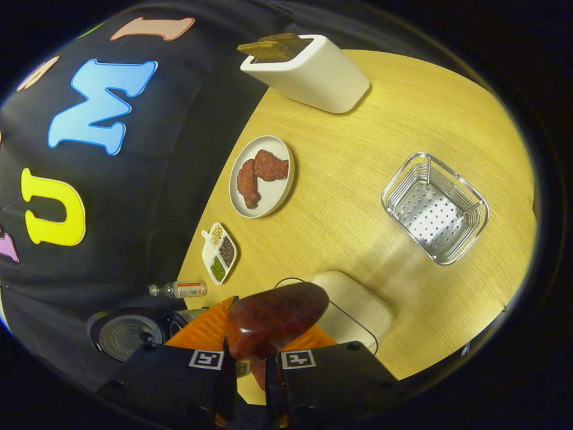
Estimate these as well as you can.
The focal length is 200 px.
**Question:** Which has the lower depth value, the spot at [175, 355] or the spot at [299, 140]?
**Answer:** the spot at [175, 355]

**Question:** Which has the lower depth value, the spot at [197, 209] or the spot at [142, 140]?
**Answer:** the spot at [142, 140]

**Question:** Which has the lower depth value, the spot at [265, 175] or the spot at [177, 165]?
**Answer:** the spot at [265, 175]

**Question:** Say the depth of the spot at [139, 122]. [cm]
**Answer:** 37.2 centimeters

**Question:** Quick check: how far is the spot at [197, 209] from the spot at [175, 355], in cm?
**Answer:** 66.7 centimeters

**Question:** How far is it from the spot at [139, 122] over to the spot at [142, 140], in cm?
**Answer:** 6.8 centimeters

